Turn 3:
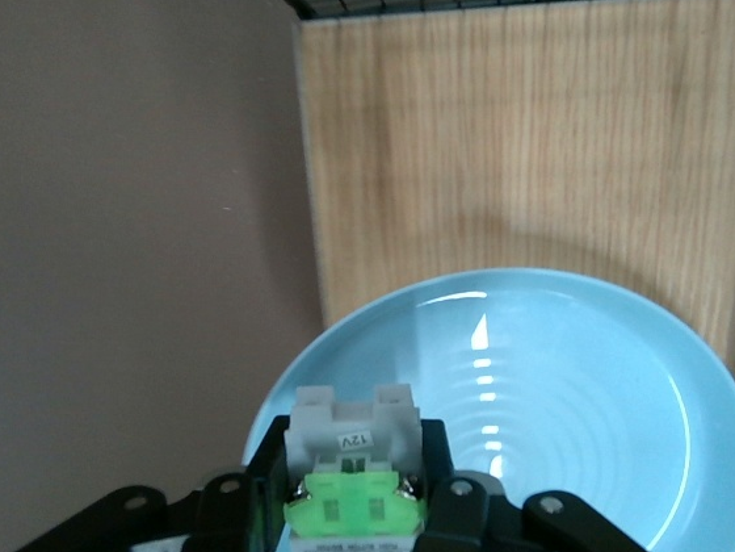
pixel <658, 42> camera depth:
0.155 m
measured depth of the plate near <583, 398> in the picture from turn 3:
0.187 m
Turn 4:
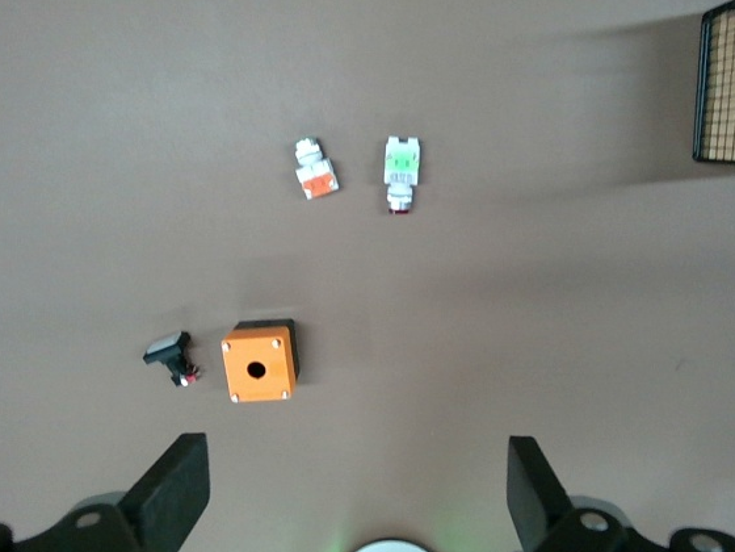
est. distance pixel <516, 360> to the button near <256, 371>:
0.318 m
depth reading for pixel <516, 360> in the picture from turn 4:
0.633 m
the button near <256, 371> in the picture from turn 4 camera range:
0.596 m
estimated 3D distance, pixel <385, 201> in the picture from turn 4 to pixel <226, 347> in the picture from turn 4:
0.245 m
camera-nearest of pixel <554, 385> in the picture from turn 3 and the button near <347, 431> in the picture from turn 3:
the button near <347, 431> in the picture from turn 3
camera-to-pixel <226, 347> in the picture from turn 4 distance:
0.581 m
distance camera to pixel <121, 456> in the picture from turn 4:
0.695 m
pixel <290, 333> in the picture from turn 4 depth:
0.615 m
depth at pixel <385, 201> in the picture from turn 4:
0.590 m
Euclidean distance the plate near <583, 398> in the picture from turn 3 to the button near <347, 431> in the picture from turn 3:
0.101 m
